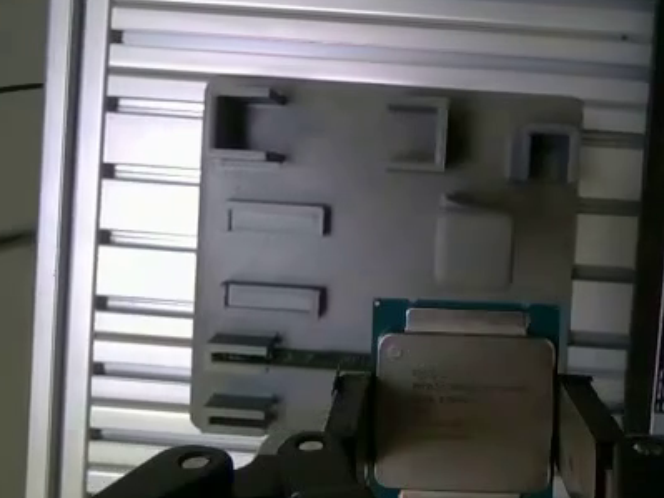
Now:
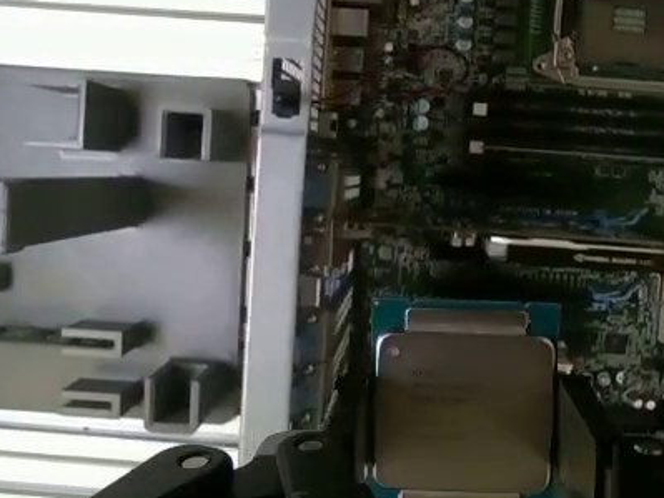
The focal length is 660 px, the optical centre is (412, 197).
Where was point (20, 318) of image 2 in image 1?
[341, 345]
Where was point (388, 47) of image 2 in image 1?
out of view
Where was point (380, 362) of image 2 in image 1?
on the gripper
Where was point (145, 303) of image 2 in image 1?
hidden
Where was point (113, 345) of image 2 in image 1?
hidden
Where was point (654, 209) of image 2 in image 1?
out of view
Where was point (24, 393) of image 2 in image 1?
hidden
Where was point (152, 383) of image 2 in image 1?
hidden
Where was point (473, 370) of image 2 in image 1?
moved
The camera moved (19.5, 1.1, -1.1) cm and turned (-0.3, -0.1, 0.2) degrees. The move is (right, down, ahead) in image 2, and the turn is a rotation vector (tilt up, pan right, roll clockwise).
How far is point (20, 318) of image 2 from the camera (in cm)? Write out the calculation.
In image 1: (341, 345)
Lens distortion: small
With the camera's turn undone = (341, 345) rotated by (0.3, 0.1, -0.2) degrees = (343, 342)
Shift in x = 343 − 20 = 323 px
Pixels from centre = 343 − 412 = -69 px
Depth = (focal length × move right − pixels from centre × move ahead) / shift = (660 × 19.5 − (-69) × (-1.1)) / 323 = (12870 − 75.9) / 323 = 12794.1 / 323 = 39.6 cm
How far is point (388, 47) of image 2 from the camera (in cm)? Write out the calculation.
In image 1: out of view, so can't triangulate
Depth ≈ 36.1 cm
